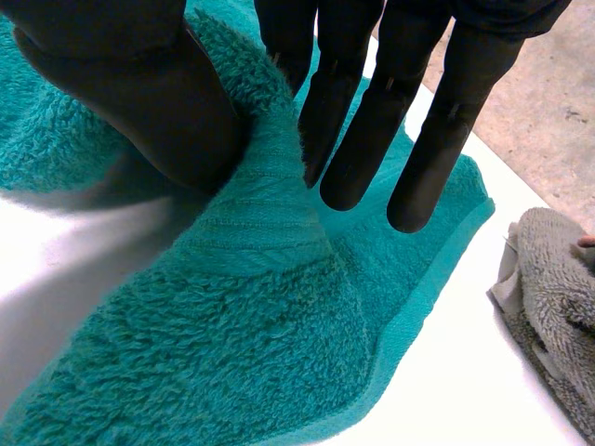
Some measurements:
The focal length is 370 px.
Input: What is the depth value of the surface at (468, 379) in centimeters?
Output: Approx. 19.6 cm
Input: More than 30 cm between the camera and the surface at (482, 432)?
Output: No
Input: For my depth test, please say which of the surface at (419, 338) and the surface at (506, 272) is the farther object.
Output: The surface at (506, 272)
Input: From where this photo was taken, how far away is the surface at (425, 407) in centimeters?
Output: Approx. 16.9 cm
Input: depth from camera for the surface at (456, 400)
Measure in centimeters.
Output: Approx. 18.3 cm
